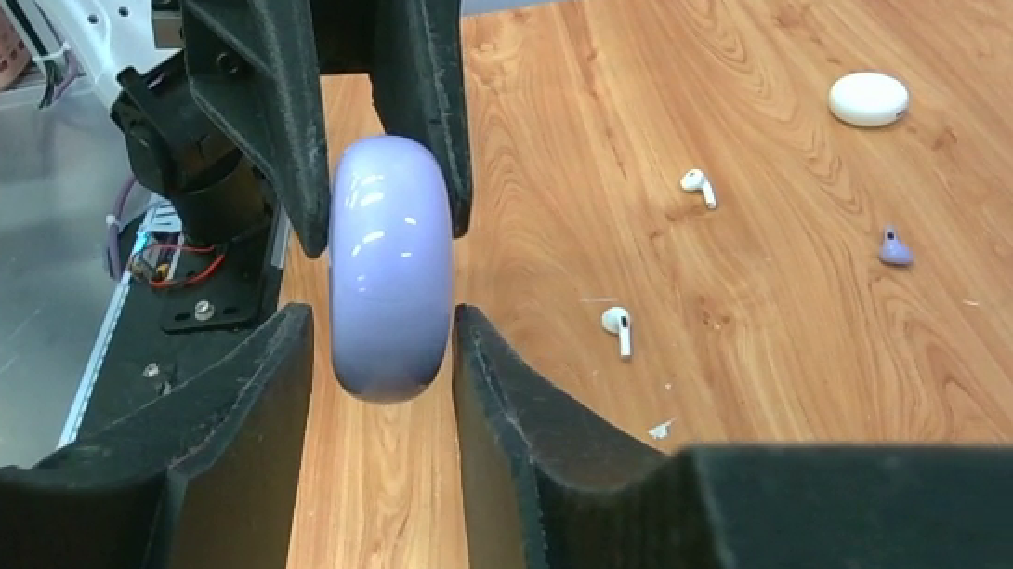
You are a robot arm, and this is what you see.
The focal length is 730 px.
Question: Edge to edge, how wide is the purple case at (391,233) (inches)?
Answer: 0.8 in

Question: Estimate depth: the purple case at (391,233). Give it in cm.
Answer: 11.4 cm

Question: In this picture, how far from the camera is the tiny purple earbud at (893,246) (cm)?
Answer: 42.3 cm

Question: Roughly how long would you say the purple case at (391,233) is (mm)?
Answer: 45 mm

